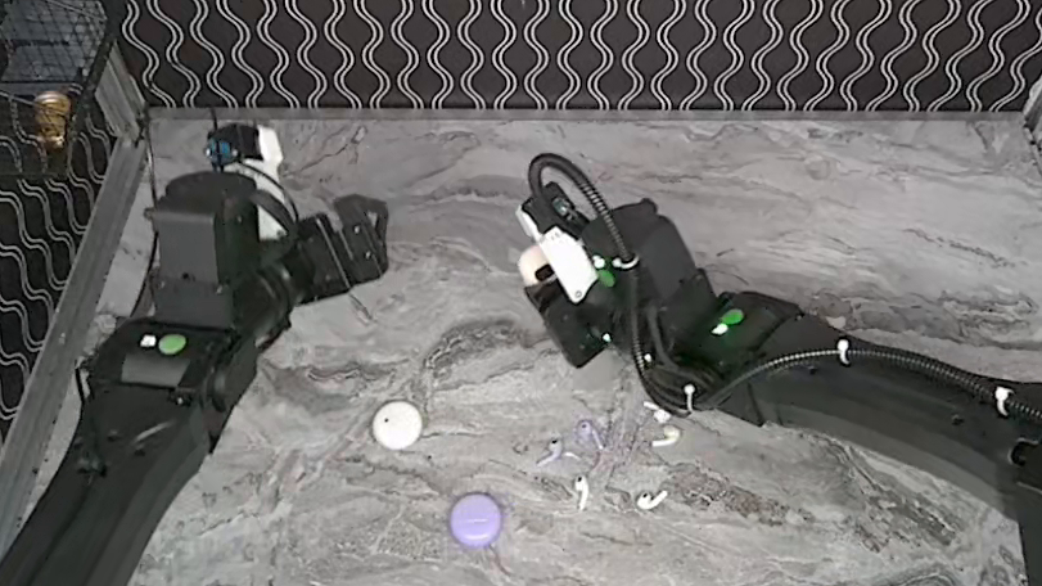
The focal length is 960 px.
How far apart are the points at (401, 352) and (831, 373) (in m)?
0.542
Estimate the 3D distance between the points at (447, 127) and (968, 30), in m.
0.652
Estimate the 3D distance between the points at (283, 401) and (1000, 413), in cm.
69.6
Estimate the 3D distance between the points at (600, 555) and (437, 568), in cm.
15.0
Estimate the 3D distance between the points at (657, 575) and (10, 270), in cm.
73.0
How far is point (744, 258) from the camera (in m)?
1.093
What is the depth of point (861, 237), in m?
1.124
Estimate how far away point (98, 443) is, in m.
0.518
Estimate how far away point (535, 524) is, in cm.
89.9
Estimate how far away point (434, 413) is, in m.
0.972
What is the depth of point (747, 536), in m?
0.897
